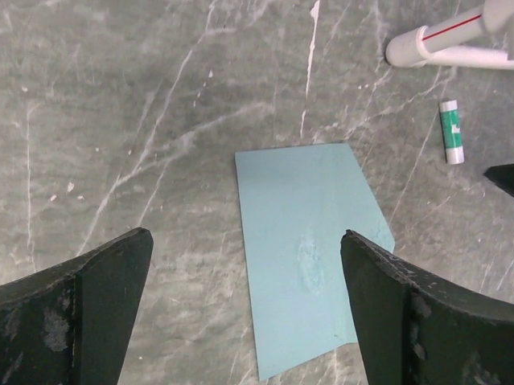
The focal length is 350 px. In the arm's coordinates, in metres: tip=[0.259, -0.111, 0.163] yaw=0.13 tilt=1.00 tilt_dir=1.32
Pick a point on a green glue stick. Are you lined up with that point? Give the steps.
Green glue stick: pixel (448, 107)
Spot straight below the gripper: (157, 215)
Error right in the image ≈ 0.359 m
Error up in the image ≈ 0.133 m
Image right, in the arm's axes = (cos(yaw), sin(yaw)) = (cos(0.13), sin(0.13)) = (0.992, 0.130)
Image up, in the arm's axes = (-sin(yaw), cos(yaw)) = (-0.130, 0.992)
Move = error right × image right + error up × image up = 0.359 × (0.992, 0.130) + 0.133 × (-0.130, 0.992) = (0.339, 0.179) m
New position = tip + move = (0.259, -0.111) + (0.339, 0.179) = (0.598, 0.068) m
Distance to move = √(0.339² + 0.179²) = 0.383 m
Lined up (within 0.02 m)? 0.383 ≥ 0.02, so no
